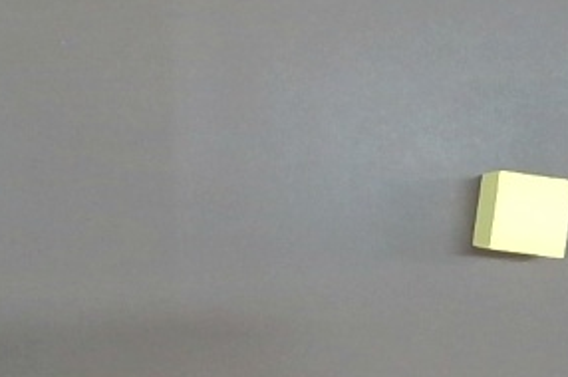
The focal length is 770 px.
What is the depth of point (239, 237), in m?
0.65
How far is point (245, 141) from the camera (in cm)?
64.7
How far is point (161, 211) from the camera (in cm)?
65.1
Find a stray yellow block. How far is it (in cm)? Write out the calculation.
Position in the image: (527, 209)
Edge pixels: (518, 252), (529, 175)
Size in the image = sqrt((529 - 518)^2 + (252 - 175)^2) = 78 px
Physical size: about 6.0 cm
Distance from the camera = focal length * physical size / size in the image = 770 * 6.0 / 78 = 59.2 cm
